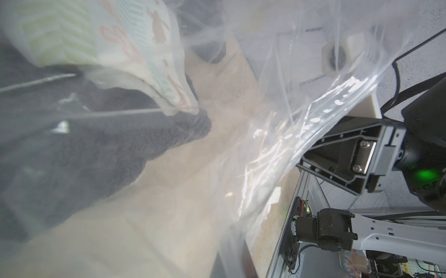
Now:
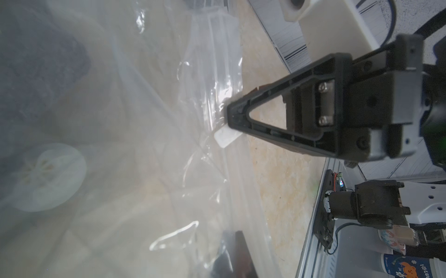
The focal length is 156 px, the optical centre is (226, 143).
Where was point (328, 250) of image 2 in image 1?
[291, 270]
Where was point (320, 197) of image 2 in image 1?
[288, 221]
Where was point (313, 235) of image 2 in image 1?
[279, 255]
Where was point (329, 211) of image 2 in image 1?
[295, 234]
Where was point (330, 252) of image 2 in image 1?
[293, 272]
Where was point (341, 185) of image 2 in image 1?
[308, 211]
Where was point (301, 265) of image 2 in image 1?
out of view
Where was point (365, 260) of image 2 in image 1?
out of view
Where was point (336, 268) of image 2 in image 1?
out of view
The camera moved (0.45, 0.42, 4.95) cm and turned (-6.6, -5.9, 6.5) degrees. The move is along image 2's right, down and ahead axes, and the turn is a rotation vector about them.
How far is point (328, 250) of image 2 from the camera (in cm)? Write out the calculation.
Match in image 1: (291, 270)
Lens distortion: small, but non-square pixels can throw off triangulation
Depth ≈ 37.6 cm
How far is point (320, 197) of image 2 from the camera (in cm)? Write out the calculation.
Match in image 1: (288, 221)
Lens distortion: small, but non-square pixels can throw off triangulation
Depth ≈ 41.5 cm
